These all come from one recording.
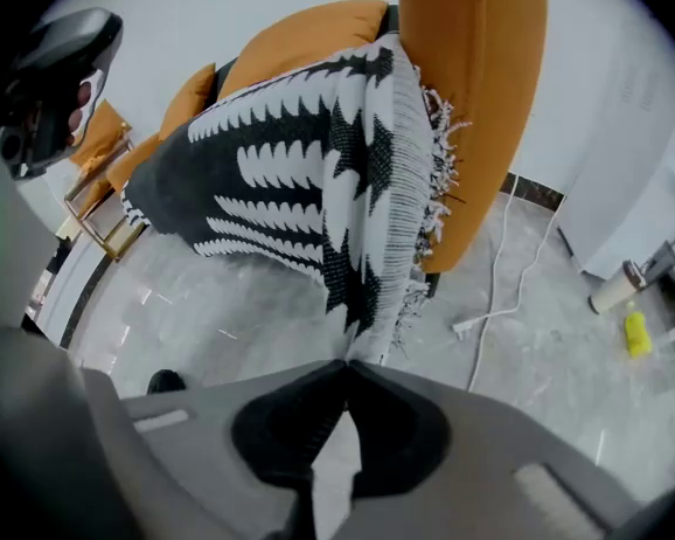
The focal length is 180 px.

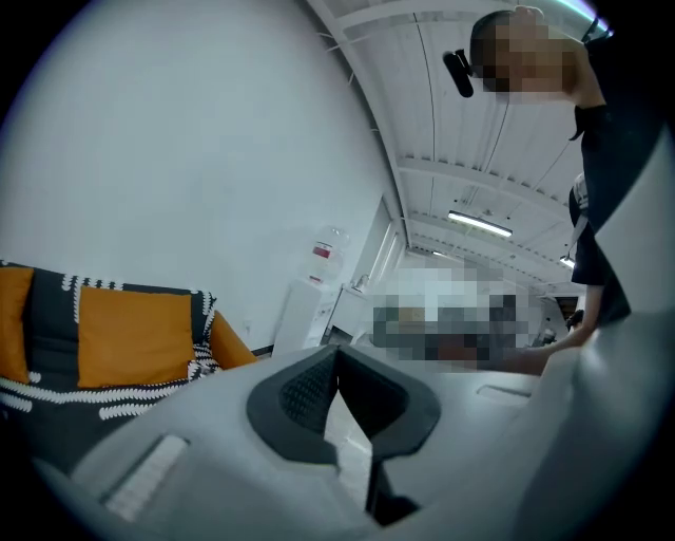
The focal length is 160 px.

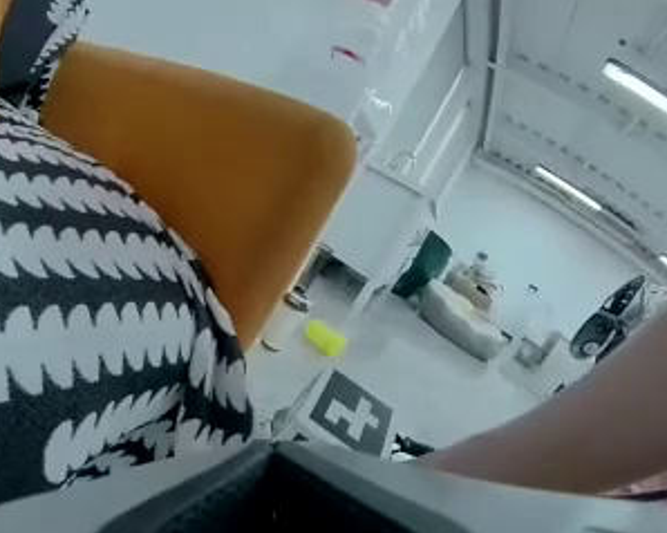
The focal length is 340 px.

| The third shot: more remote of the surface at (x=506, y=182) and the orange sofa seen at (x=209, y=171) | the surface at (x=506, y=182) |
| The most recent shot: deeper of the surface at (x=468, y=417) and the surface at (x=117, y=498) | the surface at (x=468, y=417) |
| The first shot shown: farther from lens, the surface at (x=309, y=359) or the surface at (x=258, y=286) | the surface at (x=258, y=286) |
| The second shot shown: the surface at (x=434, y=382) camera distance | 5.7 cm |
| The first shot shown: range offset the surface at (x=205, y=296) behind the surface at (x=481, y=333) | 17.7 cm |
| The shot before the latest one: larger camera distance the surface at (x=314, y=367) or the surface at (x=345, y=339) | the surface at (x=345, y=339) |
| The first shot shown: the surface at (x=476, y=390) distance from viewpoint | 22.8 cm |
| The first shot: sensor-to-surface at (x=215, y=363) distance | 34.2 cm |
